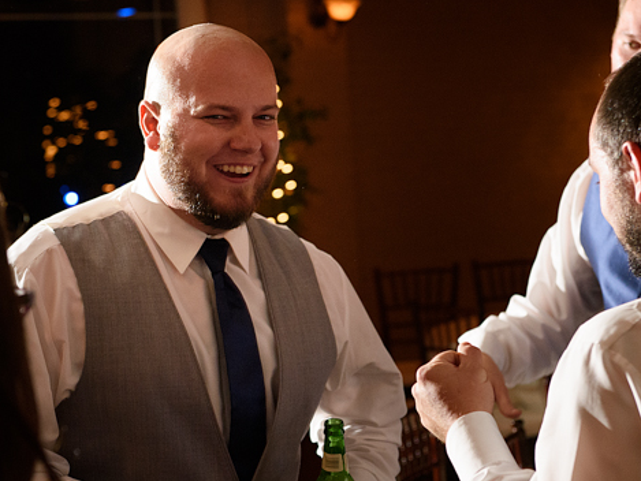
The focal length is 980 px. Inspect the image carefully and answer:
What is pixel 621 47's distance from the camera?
2.10 meters

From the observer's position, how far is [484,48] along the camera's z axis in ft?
27.0

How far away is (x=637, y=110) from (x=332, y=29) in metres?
6.25

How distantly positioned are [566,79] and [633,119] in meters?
7.41

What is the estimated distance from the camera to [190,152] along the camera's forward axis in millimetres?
1797

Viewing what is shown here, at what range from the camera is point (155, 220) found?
179cm

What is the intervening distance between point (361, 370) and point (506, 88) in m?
6.60

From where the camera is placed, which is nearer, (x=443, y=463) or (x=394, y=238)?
(x=443, y=463)

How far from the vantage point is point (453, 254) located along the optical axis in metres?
8.12

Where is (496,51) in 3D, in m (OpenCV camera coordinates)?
(1.46, -1.57, 8.26)

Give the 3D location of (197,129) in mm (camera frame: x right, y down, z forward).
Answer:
(-227, -204, 1809)

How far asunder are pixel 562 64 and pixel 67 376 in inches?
293

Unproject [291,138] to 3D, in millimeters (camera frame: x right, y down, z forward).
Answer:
(-203, -713, 6918)

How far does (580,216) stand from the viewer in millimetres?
2270

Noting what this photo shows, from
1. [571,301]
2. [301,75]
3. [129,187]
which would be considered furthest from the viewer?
[301,75]

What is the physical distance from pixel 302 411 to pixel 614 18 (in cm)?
765

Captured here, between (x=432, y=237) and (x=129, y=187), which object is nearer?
(x=129, y=187)

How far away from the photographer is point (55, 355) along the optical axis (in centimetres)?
161

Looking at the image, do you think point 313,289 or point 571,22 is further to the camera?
point 571,22

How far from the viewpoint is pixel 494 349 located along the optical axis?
2.17 meters

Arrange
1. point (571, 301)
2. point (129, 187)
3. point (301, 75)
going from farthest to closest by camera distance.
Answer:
point (301, 75) → point (571, 301) → point (129, 187)

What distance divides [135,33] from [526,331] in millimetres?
5799

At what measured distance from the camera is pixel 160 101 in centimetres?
188
